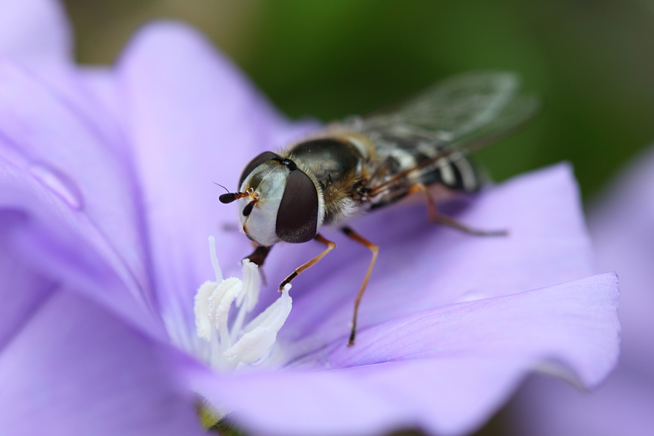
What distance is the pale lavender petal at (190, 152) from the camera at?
4.1 cm.
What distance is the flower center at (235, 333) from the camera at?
3.7 cm.
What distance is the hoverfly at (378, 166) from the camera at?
3.7 cm.
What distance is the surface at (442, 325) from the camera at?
3.2 cm.
